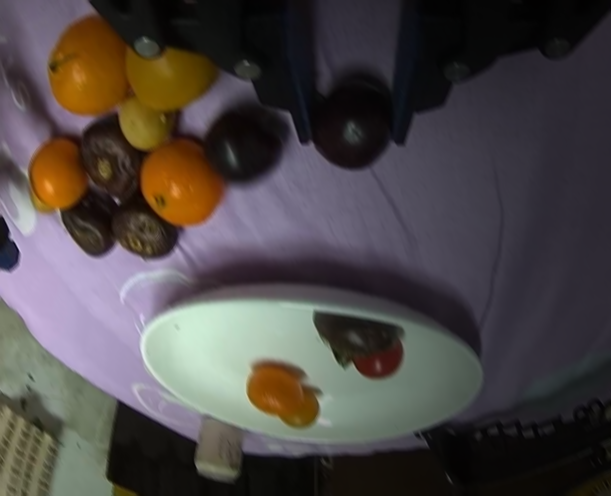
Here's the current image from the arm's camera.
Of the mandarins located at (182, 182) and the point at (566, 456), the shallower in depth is the mandarins located at (182, 182).
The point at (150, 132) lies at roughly 4.6 inches from the camera.
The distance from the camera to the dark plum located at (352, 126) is 4.0 inches.
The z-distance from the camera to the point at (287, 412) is 9.7 inches.
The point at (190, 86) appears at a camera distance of 3.8 inches.
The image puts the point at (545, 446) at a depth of 10.1 inches.
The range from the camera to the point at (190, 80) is 3.7 inches.
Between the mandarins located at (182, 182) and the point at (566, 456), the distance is 16.7 inches.
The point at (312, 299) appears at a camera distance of 6.0 inches.
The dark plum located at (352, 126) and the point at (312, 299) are 3.2 inches apart.
